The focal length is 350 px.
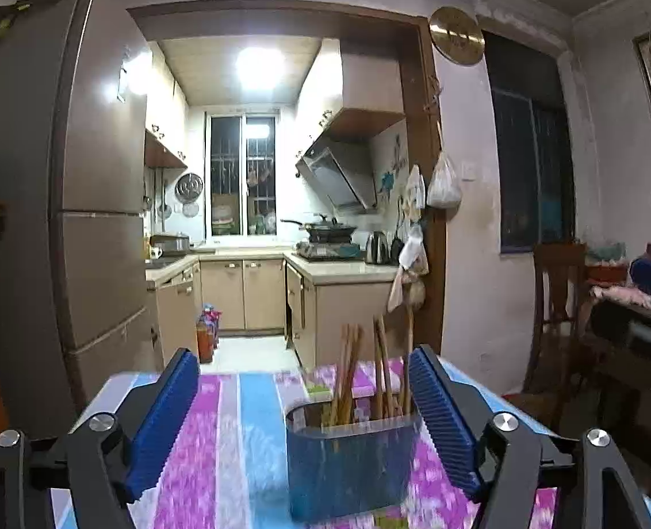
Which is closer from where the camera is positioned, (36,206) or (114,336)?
(36,206)

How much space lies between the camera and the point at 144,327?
3.870ft

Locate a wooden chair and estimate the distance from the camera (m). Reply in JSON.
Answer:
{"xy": [556, 301], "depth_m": 1.748}

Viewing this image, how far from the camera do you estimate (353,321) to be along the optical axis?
184.5 centimetres

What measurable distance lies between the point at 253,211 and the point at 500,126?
2.638 m

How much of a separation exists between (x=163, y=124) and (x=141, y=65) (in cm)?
133.7

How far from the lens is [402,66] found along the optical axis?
1700 millimetres

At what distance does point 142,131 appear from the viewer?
1147mm

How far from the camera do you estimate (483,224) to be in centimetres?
164.5

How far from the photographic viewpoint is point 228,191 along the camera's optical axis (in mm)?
3572

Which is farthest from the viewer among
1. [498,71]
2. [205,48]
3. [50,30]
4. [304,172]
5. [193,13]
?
[304,172]

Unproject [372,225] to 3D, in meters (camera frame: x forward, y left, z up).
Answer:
(2.483, -0.336, 0.276)

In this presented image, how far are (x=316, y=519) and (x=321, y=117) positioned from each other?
2.161m

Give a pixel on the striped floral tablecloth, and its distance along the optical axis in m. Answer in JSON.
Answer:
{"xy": [223, 468], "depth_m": 0.417}

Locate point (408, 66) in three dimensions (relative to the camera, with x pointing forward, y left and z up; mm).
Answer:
(1648, -461, 1051)

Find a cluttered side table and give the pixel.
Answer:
(643, 290)

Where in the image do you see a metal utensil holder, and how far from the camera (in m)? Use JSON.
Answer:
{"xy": [349, 462], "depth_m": 0.314}

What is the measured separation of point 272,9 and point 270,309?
2.504 m

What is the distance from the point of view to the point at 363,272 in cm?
186.1

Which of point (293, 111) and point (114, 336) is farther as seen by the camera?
point (293, 111)

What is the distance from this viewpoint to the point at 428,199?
5.052ft
